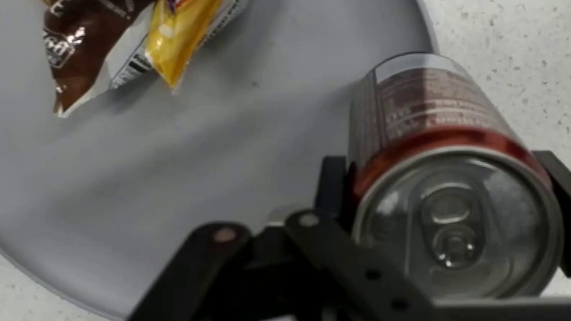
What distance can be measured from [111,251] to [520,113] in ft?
0.780

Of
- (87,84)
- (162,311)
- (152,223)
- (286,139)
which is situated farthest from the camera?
(152,223)

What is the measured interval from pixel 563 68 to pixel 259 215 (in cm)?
17.2

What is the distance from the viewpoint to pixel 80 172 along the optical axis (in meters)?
0.300

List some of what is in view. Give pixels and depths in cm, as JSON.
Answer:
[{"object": "can", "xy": [443, 118], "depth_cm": 14.2}, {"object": "grey plate", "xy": [306, 67], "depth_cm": 25.3}]

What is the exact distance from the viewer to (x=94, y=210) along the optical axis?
12.19 inches

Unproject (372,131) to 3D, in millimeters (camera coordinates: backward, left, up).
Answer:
(-158, -27, 9)

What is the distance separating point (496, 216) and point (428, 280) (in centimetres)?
2.6

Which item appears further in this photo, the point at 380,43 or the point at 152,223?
the point at 152,223

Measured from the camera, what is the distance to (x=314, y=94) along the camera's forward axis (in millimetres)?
258

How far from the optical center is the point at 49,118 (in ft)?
0.949

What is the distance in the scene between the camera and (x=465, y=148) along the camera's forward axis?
13.1 centimetres

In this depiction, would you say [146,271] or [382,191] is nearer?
[382,191]

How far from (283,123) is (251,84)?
26 millimetres

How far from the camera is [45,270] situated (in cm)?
32.4

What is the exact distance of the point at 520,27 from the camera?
0.231 meters

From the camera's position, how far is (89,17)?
221mm

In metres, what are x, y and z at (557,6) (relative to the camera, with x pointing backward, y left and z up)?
(-0.224, -0.123, 0.069)
